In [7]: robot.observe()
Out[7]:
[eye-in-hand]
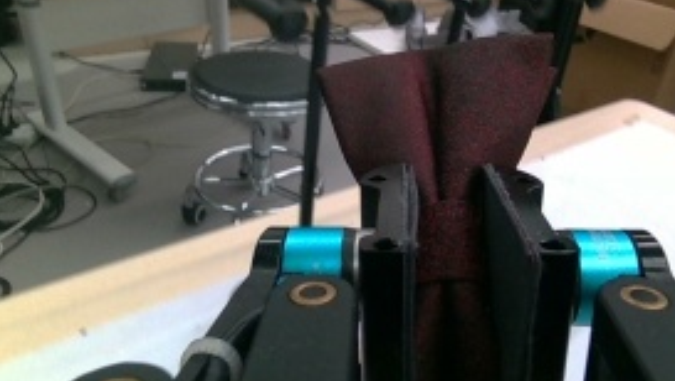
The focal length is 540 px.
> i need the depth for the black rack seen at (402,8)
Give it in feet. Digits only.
0.7
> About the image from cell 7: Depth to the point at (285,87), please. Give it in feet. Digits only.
3.8
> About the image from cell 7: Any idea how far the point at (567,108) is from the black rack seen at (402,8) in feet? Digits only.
6.9
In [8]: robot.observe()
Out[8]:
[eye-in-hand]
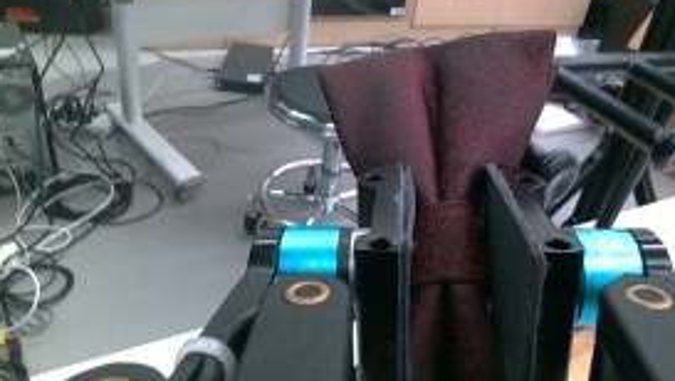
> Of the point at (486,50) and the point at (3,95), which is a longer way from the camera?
point at (3,95)
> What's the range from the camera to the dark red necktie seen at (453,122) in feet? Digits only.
0.4
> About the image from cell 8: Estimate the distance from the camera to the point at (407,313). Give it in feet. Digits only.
0.3
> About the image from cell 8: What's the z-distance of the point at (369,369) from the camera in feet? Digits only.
0.3
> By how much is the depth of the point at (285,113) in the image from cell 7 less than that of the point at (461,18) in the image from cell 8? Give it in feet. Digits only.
5.7
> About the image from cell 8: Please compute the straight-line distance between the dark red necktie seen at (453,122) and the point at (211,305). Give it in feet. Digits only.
3.8
